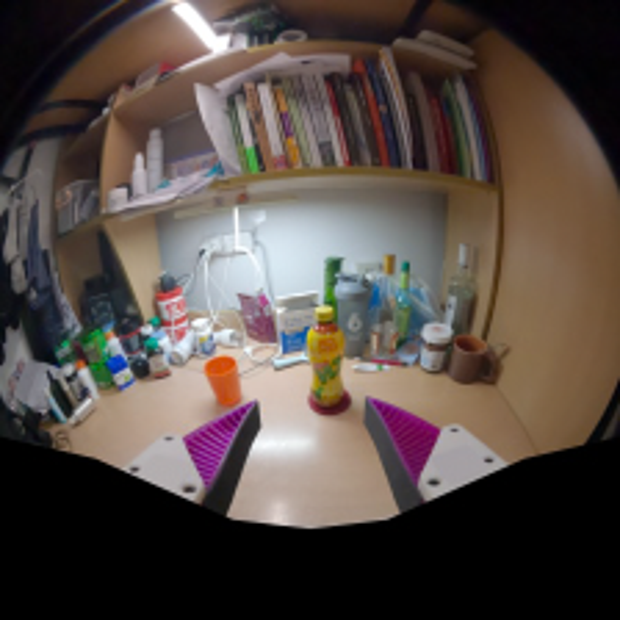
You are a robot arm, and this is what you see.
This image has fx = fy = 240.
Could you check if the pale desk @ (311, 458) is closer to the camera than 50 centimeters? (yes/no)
Yes

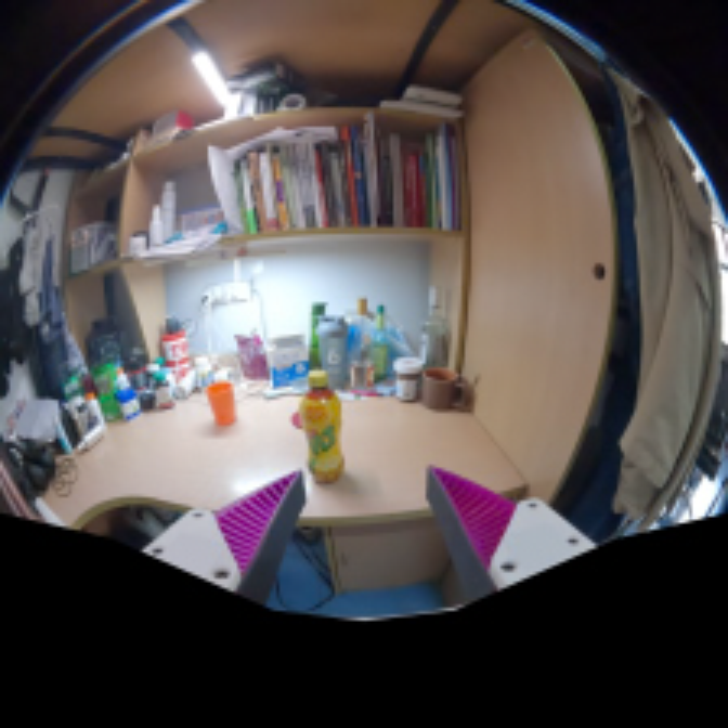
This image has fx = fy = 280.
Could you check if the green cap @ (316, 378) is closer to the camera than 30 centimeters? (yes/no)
No

